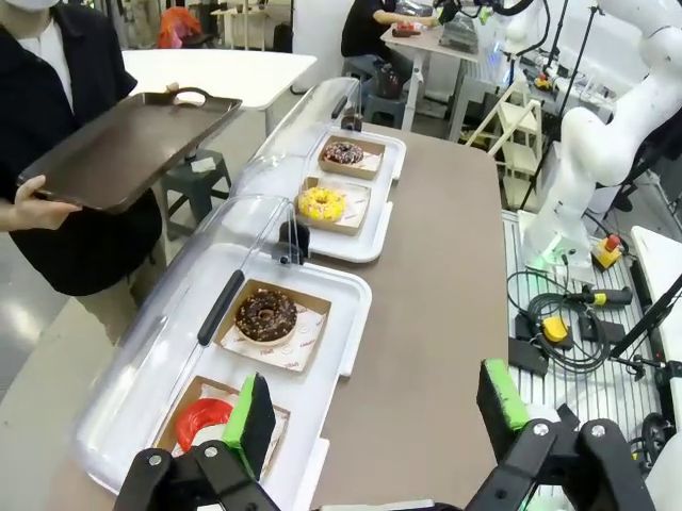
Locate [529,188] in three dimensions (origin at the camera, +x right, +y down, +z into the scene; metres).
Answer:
(1.047, -0.398, 1.944)

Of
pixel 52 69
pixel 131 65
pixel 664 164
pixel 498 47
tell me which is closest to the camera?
pixel 52 69

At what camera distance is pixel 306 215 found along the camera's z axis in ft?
2.388

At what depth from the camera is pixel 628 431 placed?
0.618 meters

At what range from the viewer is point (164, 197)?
5.932 feet

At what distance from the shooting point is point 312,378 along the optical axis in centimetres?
53.0

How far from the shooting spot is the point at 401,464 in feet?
1.513

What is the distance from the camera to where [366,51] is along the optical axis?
8.283ft

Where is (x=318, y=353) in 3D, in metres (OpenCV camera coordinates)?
(-0.033, 0.138, 0.560)

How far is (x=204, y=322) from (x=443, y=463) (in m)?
0.363

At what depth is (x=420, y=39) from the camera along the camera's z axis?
2186 millimetres

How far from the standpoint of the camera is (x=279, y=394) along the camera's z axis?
510 millimetres

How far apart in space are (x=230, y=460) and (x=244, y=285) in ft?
1.702

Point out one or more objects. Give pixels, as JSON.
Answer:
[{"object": "red donut", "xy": [204, 423]}]

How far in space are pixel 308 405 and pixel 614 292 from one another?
84.1 centimetres

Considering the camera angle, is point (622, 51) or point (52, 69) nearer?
point (52, 69)

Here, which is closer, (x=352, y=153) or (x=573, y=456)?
(x=573, y=456)

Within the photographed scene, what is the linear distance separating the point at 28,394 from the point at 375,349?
5.297 feet
